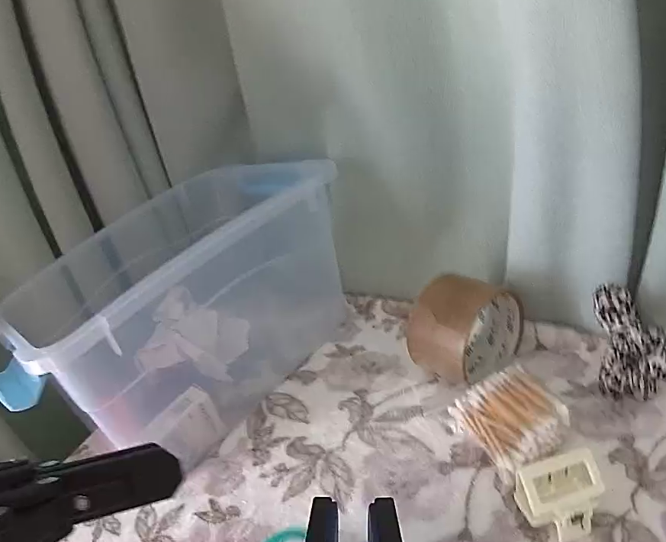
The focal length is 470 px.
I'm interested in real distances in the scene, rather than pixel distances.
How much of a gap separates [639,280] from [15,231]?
57.5 centimetres

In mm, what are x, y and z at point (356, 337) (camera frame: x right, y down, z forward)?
(20, 57, 401)

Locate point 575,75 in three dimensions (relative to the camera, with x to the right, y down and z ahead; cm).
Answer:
(14.1, -12.5, 24.0)

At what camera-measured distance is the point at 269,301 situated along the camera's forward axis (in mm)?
377

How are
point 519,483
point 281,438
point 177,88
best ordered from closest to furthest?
point 519,483 < point 281,438 < point 177,88

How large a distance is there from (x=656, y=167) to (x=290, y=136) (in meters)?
0.309

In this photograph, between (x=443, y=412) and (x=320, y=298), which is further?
(x=320, y=298)

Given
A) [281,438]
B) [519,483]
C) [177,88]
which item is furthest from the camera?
[177,88]

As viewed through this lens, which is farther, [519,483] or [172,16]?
[172,16]

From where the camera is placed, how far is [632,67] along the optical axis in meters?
0.217

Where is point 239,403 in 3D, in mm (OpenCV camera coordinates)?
(-75, 104, 361)

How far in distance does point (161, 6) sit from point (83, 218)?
24.2 centimetres

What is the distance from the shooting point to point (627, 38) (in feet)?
0.684

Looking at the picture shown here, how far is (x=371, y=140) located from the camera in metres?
0.382

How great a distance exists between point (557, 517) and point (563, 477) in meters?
0.024

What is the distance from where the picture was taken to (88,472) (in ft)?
0.436

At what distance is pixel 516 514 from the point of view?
23.0 centimetres

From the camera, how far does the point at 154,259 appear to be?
0.473 metres

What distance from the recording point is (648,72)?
0.222 metres

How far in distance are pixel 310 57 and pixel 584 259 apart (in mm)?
266

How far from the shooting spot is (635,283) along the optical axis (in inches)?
11.87

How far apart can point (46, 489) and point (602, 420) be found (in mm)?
320
